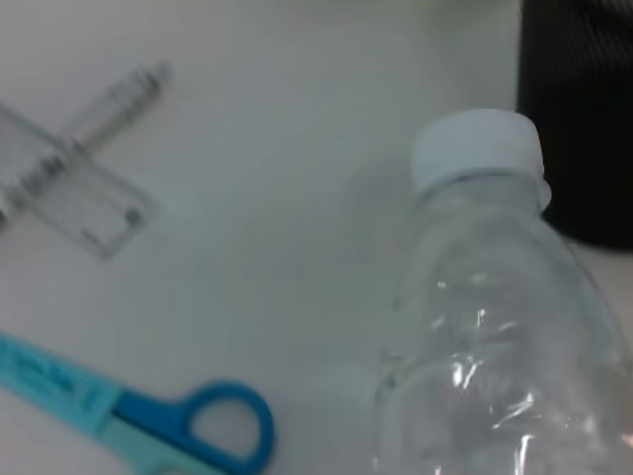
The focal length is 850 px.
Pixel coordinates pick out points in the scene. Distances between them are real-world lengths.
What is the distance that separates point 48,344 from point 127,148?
3.60 inches

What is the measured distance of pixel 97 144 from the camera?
1.181 feet

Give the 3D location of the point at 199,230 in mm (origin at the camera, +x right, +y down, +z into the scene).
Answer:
(-45, -3, 328)

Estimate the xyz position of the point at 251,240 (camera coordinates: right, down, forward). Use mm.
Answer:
(-25, 1, 322)

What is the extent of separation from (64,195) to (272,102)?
9.4 centimetres

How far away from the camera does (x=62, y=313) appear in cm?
31.7

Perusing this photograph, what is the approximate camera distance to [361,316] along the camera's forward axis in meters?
0.296

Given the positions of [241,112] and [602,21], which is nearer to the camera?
[602,21]

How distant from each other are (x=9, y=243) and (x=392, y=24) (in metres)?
0.185

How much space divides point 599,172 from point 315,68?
0.473 feet

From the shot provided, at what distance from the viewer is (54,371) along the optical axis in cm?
30.0

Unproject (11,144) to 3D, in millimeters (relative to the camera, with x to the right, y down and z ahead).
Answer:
(-131, -40, 369)

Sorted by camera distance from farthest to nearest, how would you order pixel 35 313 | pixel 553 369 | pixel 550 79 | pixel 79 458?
pixel 35 313
pixel 79 458
pixel 550 79
pixel 553 369

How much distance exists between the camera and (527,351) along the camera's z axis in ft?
0.584

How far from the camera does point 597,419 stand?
17.0 centimetres

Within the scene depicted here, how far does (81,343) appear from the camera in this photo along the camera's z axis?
30.8 centimetres

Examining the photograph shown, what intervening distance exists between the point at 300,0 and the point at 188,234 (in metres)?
0.131

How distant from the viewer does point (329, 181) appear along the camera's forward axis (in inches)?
13.05

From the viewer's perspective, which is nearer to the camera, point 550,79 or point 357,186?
point 550,79

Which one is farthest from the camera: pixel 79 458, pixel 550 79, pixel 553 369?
pixel 79 458

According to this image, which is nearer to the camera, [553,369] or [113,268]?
[553,369]

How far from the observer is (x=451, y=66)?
354 millimetres

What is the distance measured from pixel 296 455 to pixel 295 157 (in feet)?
0.404
